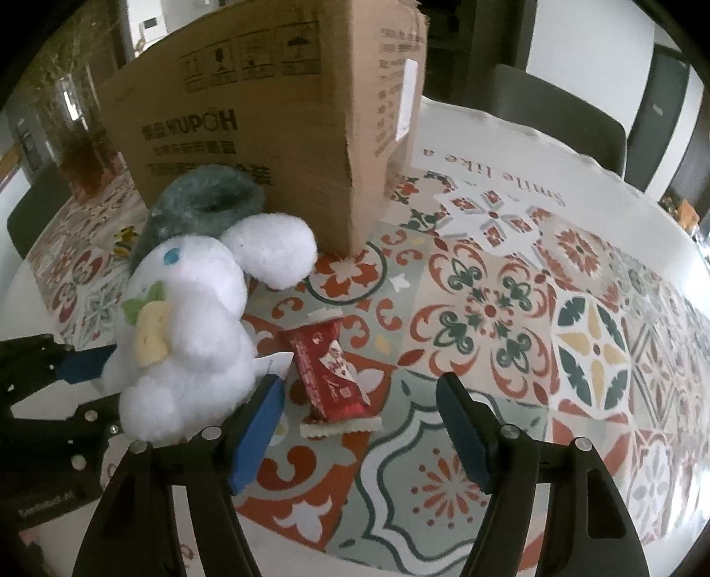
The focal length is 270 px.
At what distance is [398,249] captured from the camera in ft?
0.574

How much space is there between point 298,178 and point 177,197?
59 millimetres

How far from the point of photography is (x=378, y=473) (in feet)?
0.349

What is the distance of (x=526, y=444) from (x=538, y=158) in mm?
382

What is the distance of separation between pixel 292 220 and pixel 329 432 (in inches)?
3.63

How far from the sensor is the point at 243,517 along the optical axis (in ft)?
0.300

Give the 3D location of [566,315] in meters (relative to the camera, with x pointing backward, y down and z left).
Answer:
(-0.148, 0.007, -0.142)

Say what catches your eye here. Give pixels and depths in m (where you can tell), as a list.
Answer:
- red snack packet [333,373]: 0.113 m
- plush [186,320]: 0.073 m
- dark chair [554,116]: 0.343 m
- tall cardboard box [266,111]: 0.093 m
- glass vase [84,132]

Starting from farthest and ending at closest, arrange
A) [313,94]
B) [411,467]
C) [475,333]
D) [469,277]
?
[469,277] → [475,333] → [411,467] → [313,94]

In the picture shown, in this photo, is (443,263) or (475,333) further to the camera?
(443,263)

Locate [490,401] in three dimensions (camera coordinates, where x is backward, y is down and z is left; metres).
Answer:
(-0.122, 0.049, -0.067)

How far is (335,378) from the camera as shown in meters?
0.112

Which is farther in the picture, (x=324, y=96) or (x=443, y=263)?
(x=443, y=263)

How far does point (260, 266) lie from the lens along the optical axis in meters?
0.114

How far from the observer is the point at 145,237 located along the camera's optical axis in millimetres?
99

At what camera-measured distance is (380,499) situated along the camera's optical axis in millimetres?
99

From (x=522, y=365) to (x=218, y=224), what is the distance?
17.3cm

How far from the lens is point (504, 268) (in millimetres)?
168
